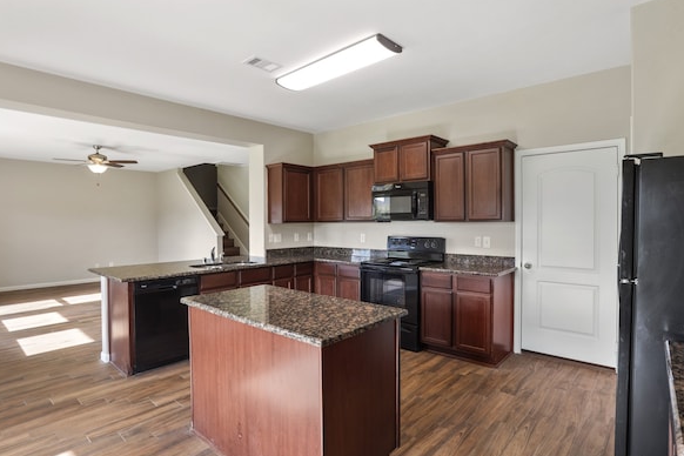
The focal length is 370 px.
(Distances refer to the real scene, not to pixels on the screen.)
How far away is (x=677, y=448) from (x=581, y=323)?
3.08m

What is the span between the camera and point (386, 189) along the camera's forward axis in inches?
173

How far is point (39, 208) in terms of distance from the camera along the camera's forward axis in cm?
779

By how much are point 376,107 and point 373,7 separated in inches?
82.8

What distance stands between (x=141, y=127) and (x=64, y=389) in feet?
8.21

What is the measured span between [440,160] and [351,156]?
60.7 inches

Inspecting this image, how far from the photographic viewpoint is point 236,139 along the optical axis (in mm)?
4672

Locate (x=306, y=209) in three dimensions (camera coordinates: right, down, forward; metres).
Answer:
(-0.50, -0.26, 5.29)

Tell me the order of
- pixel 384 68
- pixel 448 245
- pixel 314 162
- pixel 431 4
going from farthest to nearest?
1. pixel 314 162
2. pixel 448 245
3. pixel 384 68
4. pixel 431 4

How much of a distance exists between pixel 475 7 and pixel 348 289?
10.8ft

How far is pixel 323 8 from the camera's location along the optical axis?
231 cm

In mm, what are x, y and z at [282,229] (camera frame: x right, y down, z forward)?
(-835, 25, 5297)

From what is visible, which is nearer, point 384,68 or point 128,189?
point 384,68

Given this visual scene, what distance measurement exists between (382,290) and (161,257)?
7304mm

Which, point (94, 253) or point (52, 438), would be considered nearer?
point (52, 438)

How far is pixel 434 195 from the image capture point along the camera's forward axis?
410 cm

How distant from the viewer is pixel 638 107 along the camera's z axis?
7.19 ft

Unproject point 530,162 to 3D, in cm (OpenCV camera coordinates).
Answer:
(189, -65, 372)

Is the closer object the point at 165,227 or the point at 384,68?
the point at 384,68

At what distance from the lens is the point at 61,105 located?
3.27 m

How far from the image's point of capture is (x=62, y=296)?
689 centimetres

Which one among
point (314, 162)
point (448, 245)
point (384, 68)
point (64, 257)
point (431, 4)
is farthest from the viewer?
point (64, 257)

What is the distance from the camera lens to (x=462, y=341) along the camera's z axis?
12.0ft
